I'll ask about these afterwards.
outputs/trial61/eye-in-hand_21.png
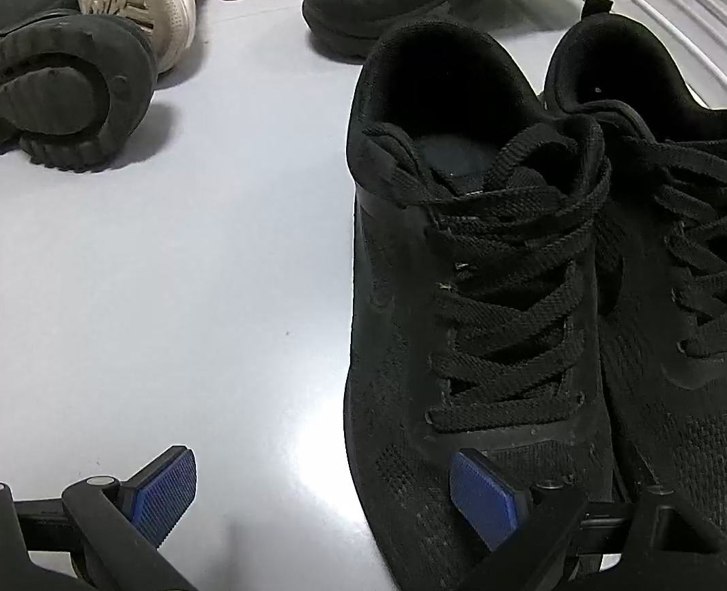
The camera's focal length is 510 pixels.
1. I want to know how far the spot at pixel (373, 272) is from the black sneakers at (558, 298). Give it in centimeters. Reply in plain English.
The distance of the spot at pixel (373, 272) from the black sneakers at (558, 298) is about 7.7cm.
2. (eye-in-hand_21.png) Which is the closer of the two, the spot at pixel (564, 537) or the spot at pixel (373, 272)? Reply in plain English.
In the comparison between the spot at pixel (564, 537) and the spot at pixel (373, 272), the closer to the camera is the spot at pixel (564, 537).
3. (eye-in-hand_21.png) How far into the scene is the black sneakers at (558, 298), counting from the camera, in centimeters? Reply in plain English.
Measured from the camera, the black sneakers at (558, 298) is 15.7cm away.
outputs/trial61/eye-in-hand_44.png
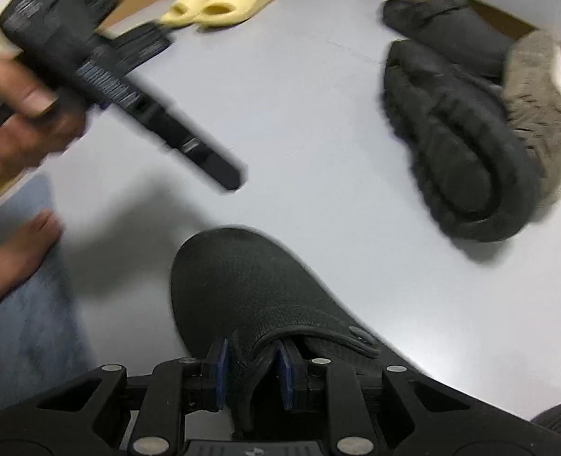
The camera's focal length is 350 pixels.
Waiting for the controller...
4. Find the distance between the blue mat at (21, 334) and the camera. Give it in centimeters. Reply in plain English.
The blue mat at (21, 334) has a depth from the camera of 30.8cm.
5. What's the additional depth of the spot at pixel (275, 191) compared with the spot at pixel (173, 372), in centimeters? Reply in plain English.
The spot at pixel (275, 191) sits deeper in the scene than the spot at pixel (173, 372), by 29.3cm.
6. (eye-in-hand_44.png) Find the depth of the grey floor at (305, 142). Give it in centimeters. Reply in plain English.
Measured from the camera, the grey floor at (305, 142) is 42.0cm away.
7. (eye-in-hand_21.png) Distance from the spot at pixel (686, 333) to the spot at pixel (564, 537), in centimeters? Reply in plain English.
The Euclidean distance from the spot at pixel (564, 537) to the spot at pixel (686, 333) measures 13.4cm.
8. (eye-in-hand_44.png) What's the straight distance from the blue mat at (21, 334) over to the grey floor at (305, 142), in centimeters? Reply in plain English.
From the blue mat at (21, 334) to the grey floor at (305, 142) it is 41.5cm.
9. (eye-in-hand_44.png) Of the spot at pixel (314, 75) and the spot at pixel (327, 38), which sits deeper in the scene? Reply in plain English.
Of the spot at pixel (314, 75) and the spot at pixel (327, 38), the more distant from the viewpoint is the spot at pixel (327, 38).
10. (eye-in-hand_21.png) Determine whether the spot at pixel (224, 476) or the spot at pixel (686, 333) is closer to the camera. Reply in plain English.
When the spot at pixel (224, 476) and the spot at pixel (686, 333) are compared by distance to the camera, the closer is the spot at pixel (686, 333).
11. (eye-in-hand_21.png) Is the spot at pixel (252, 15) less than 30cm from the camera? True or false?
false
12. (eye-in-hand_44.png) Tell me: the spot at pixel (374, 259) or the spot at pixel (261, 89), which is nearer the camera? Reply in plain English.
Out of the spot at pixel (374, 259) and the spot at pixel (261, 89), closest to the camera is the spot at pixel (374, 259).
